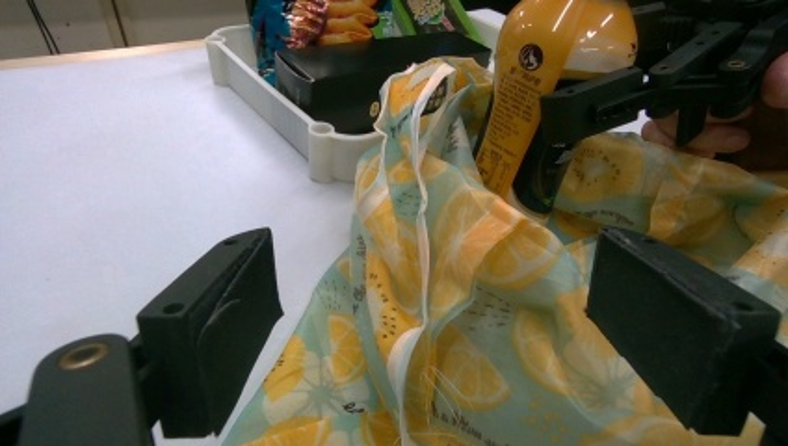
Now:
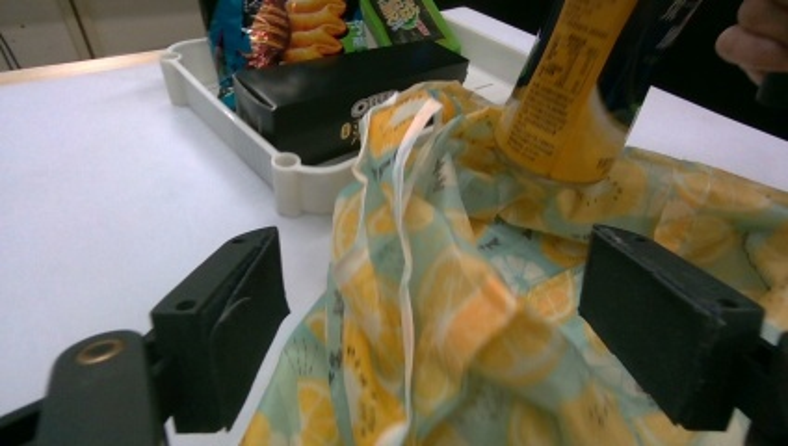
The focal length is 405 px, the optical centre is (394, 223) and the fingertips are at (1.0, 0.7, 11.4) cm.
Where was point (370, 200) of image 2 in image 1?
[389, 155]
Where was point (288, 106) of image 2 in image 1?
[325, 80]
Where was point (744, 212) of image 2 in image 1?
[733, 188]
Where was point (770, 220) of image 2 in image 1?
[757, 193]
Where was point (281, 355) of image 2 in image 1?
[313, 295]
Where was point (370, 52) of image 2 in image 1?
[398, 39]
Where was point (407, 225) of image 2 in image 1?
[423, 173]
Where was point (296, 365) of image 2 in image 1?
[327, 301]
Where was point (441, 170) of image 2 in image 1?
[454, 133]
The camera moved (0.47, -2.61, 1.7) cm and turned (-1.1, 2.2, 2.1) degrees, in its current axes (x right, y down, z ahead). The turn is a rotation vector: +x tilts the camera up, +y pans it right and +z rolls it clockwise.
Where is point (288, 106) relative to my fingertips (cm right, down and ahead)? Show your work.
Match in image 1: (325, 80)
Lens distortion: small
With the camera's turn undone = (325, 80) rotated by (1.1, -2.2, -2.1) degrees = (303, 73)
Shift in y = 73 - 106 = -33 px
Pixels from centre = 73 - 223 = -150 px
Depth = (focal length · move down - pixels from centre · move ahead) / shift = (405 · (-2.61) - (-150) · 1.7) / (-33) = (-1057.05 - (-255)) / (-33) = -802.05 / (-33) = 24.3 cm
Right of the camera = (x - centre x) · depth / focal length = (288 - 394) · 24.3 / 405 = -6.4 cm
Down from the camera = (y - centre y) · depth / focal length = (106 - 223) · 24.3 / 405 = -7.0 cm
Offset = (right, down, depth) - fingertips = (-6.4, -7.0, 24.3) - (1.0, 0.7, 11.4) = (-7.4, -7.7, 12.9) cm
Between the fingers? no
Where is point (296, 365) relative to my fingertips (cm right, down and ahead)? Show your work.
Match in image 1: (327, 301)
Lens distortion: small
With the camera's turn undone = (327, 301) rotated by (1.1, -2.2, -2.1) degrees = (314, 296)
Shift in y = 296 - 365 = -69 px
Pixels from centre = 296 - 223 = 73 px
Depth = (focal length · move down - pixels from centre · move ahead) / shift = (405 · (-2.61) - 73 · 1.7) / (-69) = (-1057.05 - 124.1) / (-69) = -1181.15 / (-69) = 17.1 cm
Right of the camera = (x - centre x) · depth / focal length = (296 - 394) · 17.1 / 405 = -4.1 cm
Down from the camera = (y - centre y) · depth / focal length = (365 - 223) · 17.1 / 405 = 6.0 cm
Offset = (right, down, depth) - fingertips = (-4.1, 6.0, 17.1) - (1.0, 0.7, 11.4) = (-5.1, 5.3, 5.7) cm
Between the fingers? no
